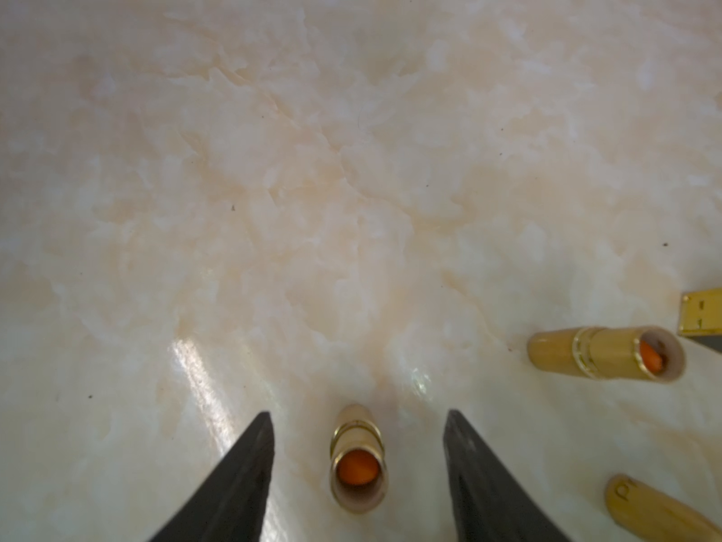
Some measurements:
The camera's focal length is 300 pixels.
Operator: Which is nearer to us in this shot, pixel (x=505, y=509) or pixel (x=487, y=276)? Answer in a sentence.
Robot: That's pixel (x=505, y=509).
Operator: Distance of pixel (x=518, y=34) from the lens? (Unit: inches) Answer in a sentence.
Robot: It's roughly 7.9 in from the lens.
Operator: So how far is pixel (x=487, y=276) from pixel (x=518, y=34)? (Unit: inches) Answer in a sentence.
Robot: I get 6.4 in.
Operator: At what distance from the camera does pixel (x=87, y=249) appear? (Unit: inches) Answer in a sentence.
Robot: The camera is 6.2 in from pixel (x=87, y=249).
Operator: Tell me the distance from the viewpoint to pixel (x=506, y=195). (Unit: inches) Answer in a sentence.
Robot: That's 6.8 in.
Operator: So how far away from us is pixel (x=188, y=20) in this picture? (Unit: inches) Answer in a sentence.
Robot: It's about 7.7 in away.
